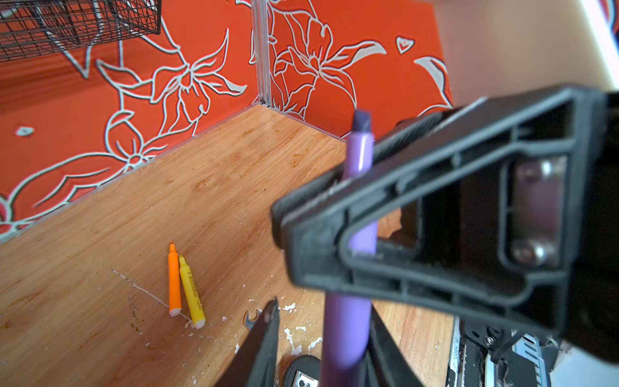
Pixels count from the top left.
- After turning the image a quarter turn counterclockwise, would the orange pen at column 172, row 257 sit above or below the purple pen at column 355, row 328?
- Below
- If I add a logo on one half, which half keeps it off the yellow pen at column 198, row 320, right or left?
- Right
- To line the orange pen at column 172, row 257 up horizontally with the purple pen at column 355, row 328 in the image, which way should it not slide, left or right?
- Left
